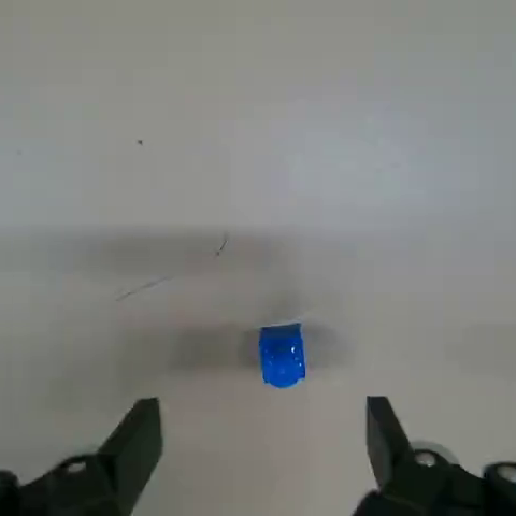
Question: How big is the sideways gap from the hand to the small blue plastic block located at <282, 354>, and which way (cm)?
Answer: right by 0.3

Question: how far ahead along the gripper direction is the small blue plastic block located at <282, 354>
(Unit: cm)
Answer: 11.2

